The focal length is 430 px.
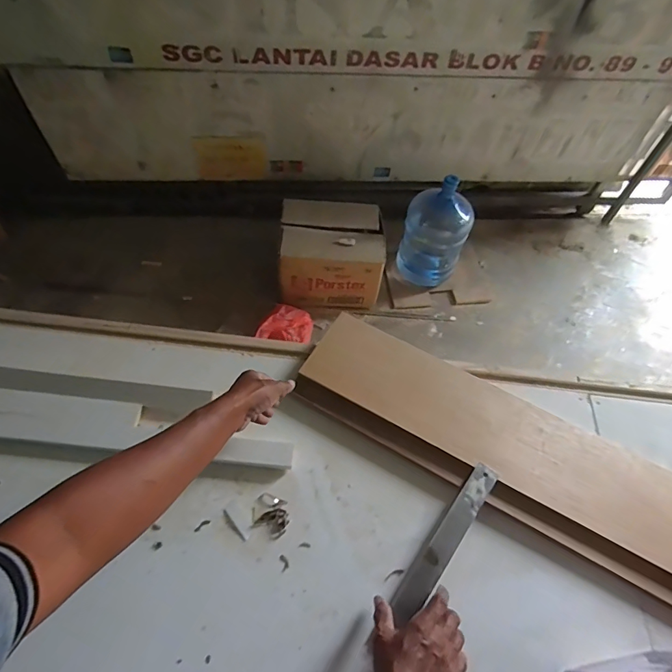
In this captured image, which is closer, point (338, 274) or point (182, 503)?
point (182, 503)

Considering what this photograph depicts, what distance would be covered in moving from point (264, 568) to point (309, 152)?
1.86 m

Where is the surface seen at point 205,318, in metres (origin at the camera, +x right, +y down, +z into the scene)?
(-0.615, -0.081, 2.027)

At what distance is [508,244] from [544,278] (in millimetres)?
261

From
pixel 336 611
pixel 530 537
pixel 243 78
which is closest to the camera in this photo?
pixel 336 611

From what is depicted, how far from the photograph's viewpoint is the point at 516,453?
2.415 feet

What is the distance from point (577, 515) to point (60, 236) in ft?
6.92

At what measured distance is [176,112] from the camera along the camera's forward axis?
72.59 inches

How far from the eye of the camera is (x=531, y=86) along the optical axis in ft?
6.00

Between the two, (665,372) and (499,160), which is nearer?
(665,372)

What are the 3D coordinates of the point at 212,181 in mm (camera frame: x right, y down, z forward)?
(-599, -751, 2091)

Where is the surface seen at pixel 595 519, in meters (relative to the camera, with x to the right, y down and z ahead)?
(0.418, 0.296, 0.693)

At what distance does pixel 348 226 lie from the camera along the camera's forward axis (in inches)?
71.15

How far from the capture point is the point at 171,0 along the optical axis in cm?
151.3

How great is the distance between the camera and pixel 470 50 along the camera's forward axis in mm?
1713

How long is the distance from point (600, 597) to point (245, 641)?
523 mm

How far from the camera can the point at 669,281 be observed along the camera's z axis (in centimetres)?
219.9

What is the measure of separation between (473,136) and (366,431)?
5.791 ft

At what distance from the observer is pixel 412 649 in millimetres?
513

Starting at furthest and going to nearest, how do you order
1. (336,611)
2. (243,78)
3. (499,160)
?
(499,160), (243,78), (336,611)

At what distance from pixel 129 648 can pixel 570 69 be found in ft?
7.63

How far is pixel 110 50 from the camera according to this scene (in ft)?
5.42

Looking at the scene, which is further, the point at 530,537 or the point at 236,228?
the point at 236,228
